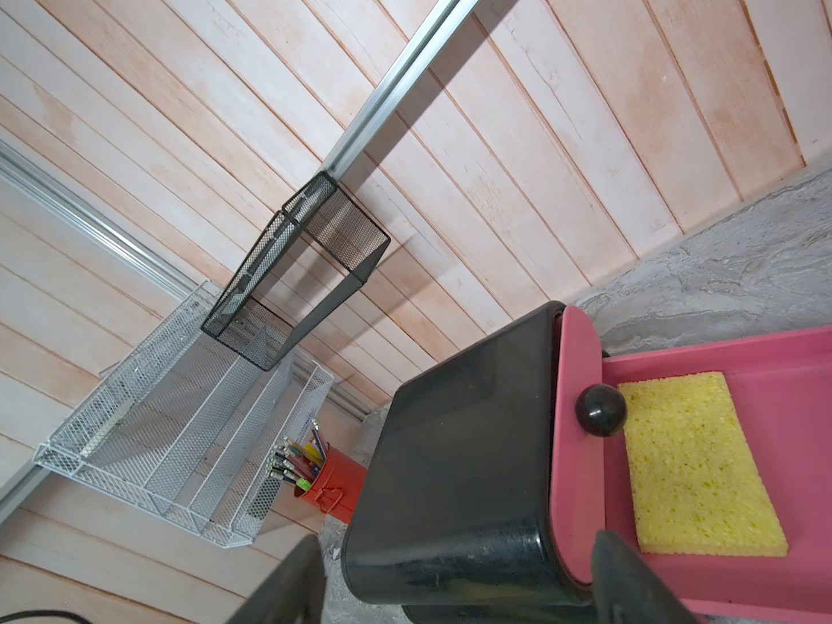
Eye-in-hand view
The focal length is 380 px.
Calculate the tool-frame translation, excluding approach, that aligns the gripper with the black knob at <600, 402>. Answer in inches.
It's 3.3 in right and 2.0 in down.
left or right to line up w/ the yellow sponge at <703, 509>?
Right, judging by the image.
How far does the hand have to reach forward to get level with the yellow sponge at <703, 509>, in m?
The yellow sponge at <703, 509>: 0.109 m.
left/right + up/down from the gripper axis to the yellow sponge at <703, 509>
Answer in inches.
Go 5.9 in right and 4.3 in down.
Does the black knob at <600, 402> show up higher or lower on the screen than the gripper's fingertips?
In the 2D image, the black knob at <600, 402> appears higher than the gripper's fingertips.
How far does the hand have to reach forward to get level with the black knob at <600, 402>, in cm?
That'd be 13.2 cm.
